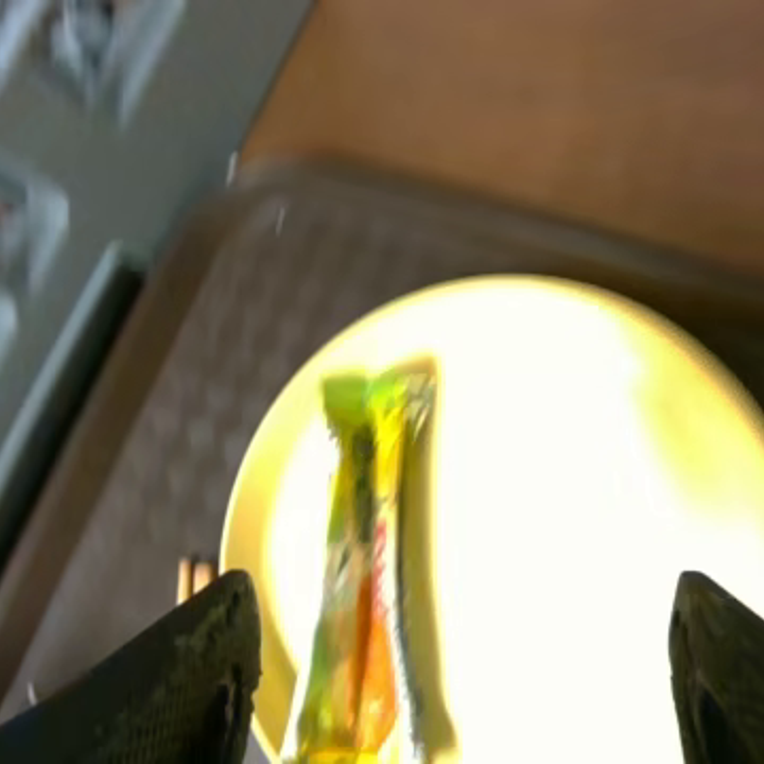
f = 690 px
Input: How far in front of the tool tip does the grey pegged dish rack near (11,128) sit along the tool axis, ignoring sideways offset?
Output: 15.6 centimetres
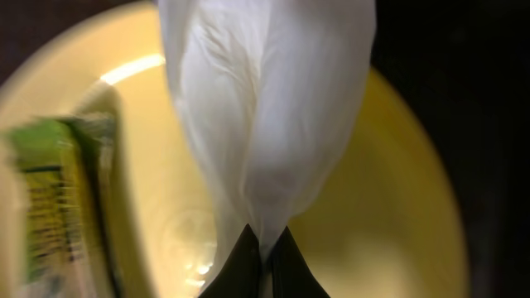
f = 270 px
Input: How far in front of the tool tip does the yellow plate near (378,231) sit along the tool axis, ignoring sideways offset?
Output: 1.0 centimetres
